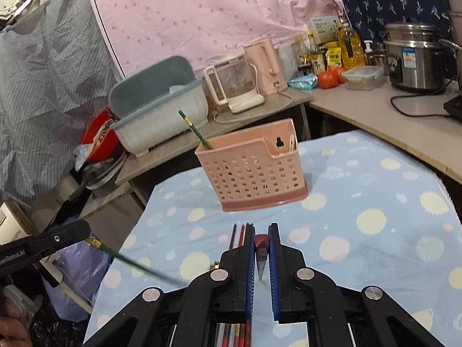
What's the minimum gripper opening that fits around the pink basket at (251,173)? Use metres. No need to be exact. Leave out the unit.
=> 0.18
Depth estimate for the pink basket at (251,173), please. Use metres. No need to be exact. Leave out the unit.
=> 0.41
